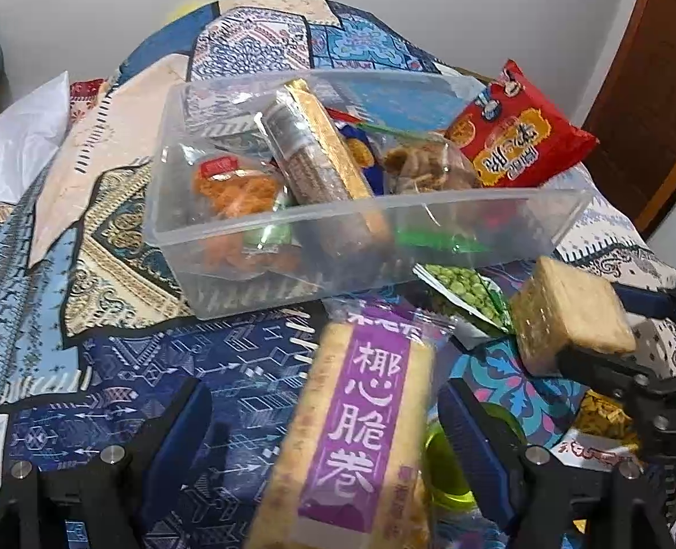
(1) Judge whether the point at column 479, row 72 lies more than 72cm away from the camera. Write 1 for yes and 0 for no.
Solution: 1
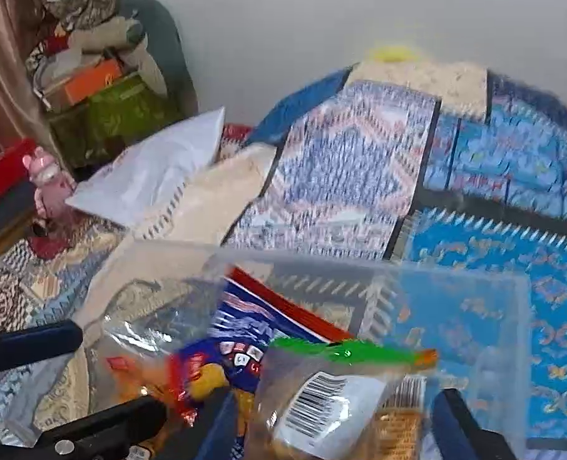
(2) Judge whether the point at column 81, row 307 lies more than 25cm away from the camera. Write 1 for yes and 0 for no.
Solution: 1
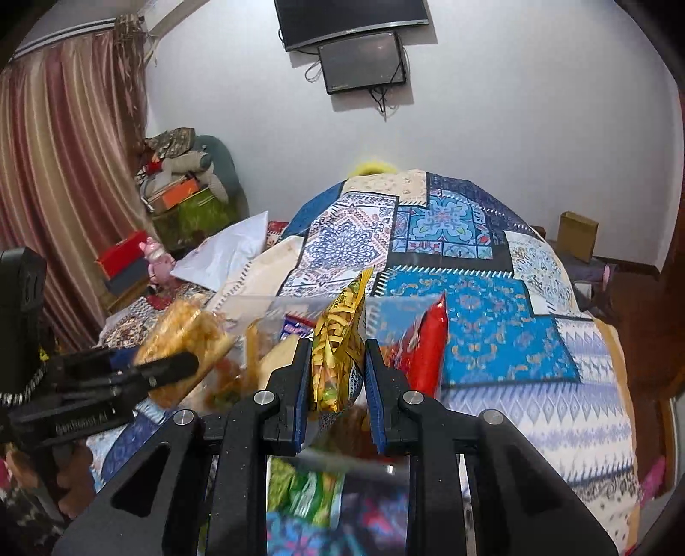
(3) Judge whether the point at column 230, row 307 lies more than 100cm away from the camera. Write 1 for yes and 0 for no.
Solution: 0
